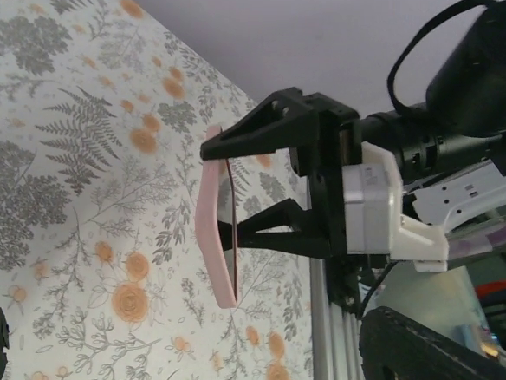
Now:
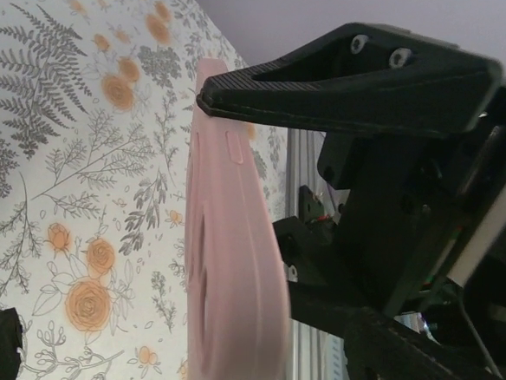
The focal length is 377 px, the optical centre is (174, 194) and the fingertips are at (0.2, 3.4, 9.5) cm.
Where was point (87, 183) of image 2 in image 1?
[123, 211]
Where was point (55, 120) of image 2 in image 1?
[95, 166]
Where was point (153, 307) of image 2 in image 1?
[184, 306]
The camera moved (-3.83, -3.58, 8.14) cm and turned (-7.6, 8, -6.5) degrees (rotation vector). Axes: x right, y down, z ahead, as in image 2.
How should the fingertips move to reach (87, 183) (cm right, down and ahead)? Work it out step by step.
In image 1: (123, 211)
Lens distortion: small
With the camera's turn undone = (123, 211) rotated by (7.6, -8, 6.5) degrees = (69, 152)
Shift in y = 152 - 183 = -31 px
Pixels from centre = 152 - 194 = -42 px
Depth = (focal length × move down - pixels from centre × move ahead) / shift = (377 × (-3.58) - (-42) × 8.14) / (-31) = (-1349.66 - (-341.88)) / (-31) = -1007.78 / (-31) = 32.5 cm
Right of the camera = (x - centre x) × depth / focal length = (87 - 174) × 32.5 / 377 = -7.5 cm
Down from the camera = (y - centre y) × depth / focal length = (183 - 194) × 32.5 / 377 = -0.9 cm
Offset = (right, down, depth) - fingertips = (-7.5, -0.9, 32.5) - (0.2, 3.4, 9.5) = (-7.7, -4.3, 23.0) cm
Is that point where the fingertips would close? no
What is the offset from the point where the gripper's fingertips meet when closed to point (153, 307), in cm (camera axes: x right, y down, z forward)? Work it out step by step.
In image 1: (184, 306)
Lens distortion: small
With the camera's turn undone = (184, 306) rotated by (7.6, -8, 6.5) degrees = (122, 251)
Shift in y = 251 - 307 = -56 px
Pixels from centre = 251 - 194 = 57 px
Depth = (focal length × move down - pixels from centre × move ahead) / shift = (377 × (-3.58) - 57 × 8.14) / (-56) = (-1349.66 - 463.98) / (-56) = -1813.64 / (-56) = 32.4 cm
Right of the camera = (x - centre x) × depth / focal length = (153 - 174) × 32.4 / 377 = -1.8 cm
Down from the camera = (y - centre y) × depth / focal length = (307 - 194) × 32.4 / 377 = 9.7 cm
Offset = (right, down, depth) - fingertips = (-1.8, 9.7, 32.4) - (0.2, 3.4, 9.5) = (-2.0, 6.3, 22.9) cm
Is that point where the fingertips would close? no
